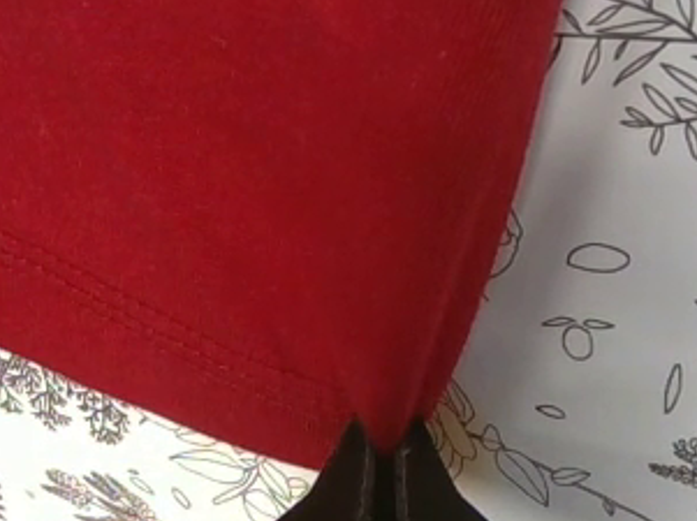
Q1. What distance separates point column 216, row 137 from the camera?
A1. about 13.8 centimeters

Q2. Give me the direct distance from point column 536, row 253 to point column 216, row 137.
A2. about 5.0 centimeters

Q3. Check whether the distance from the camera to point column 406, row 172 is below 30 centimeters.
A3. yes

